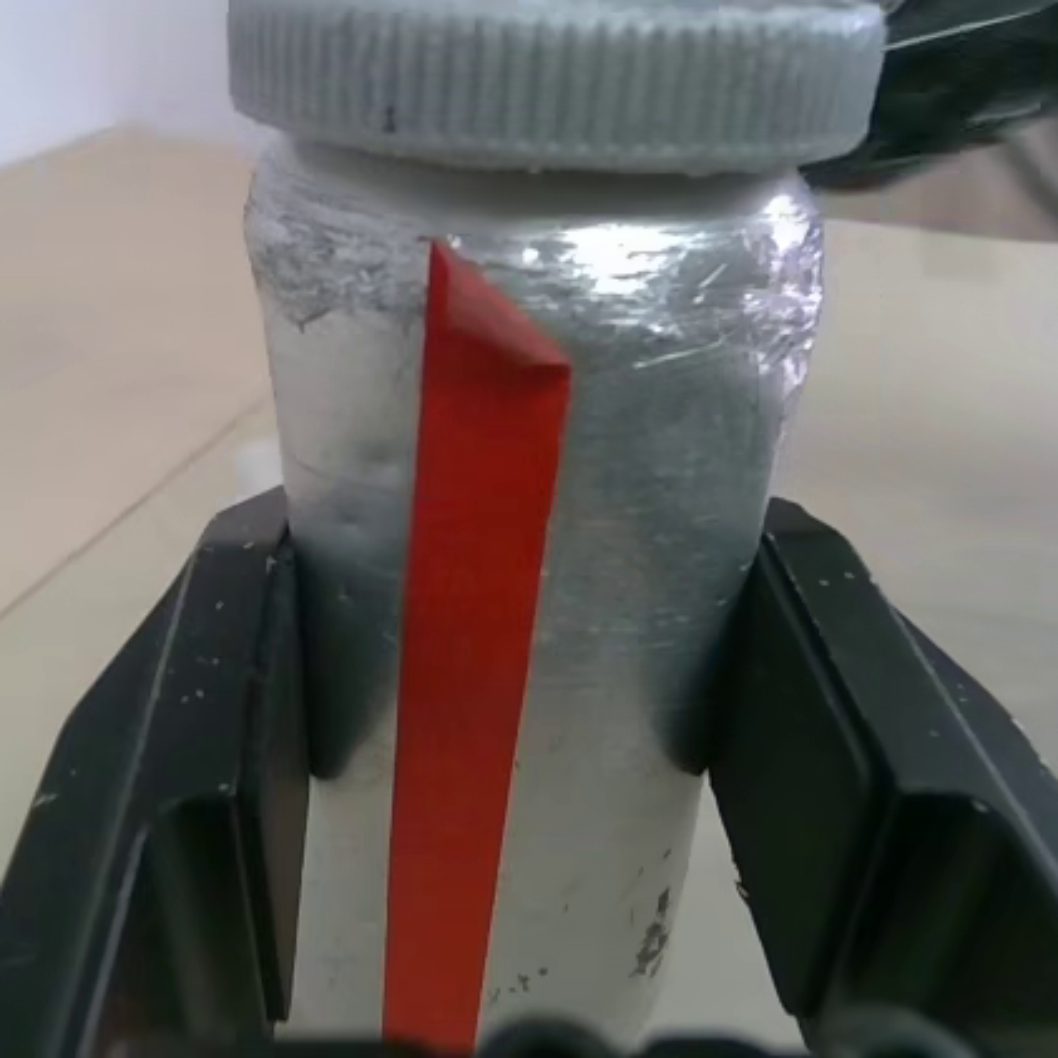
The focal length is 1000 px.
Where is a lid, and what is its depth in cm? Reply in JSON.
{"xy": [546, 64], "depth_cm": 5.7}
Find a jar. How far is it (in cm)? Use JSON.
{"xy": [601, 458], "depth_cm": 6.4}
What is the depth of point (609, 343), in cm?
6.2
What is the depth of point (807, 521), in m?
0.081
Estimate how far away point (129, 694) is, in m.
0.066
